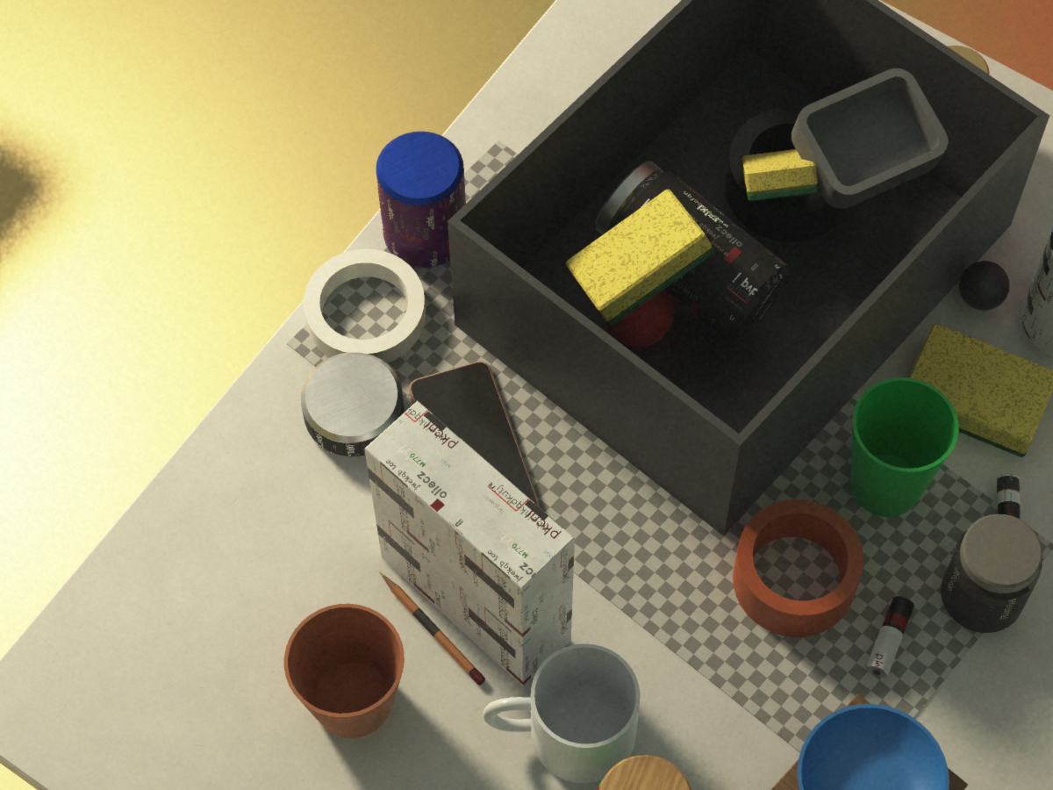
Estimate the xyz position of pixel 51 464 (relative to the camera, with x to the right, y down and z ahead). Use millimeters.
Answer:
(-545, 80, 2560)

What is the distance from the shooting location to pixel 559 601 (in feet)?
5.558

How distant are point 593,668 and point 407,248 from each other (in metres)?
0.417

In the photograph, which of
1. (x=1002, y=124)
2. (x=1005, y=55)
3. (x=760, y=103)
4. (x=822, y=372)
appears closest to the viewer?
(x=822, y=372)

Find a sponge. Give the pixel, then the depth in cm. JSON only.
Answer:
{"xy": [985, 388], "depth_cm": 186.5}

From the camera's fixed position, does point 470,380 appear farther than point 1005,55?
No

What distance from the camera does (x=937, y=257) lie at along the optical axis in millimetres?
1820

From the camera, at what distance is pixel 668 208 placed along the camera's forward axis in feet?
5.921

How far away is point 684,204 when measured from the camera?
1.840 metres

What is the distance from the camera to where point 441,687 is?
5.834ft

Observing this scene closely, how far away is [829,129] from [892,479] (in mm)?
313

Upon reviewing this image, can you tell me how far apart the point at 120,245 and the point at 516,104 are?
0.820m

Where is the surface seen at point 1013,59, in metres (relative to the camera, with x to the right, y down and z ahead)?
(0.615, -0.423, 2.813)

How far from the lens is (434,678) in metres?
1.782

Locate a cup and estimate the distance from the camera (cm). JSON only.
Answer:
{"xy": [346, 668], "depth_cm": 178.2}

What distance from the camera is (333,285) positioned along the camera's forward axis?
6.363 feet

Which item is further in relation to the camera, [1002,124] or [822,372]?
[1002,124]

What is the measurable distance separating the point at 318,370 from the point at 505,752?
1.179 ft

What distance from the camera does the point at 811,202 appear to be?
6.312 ft
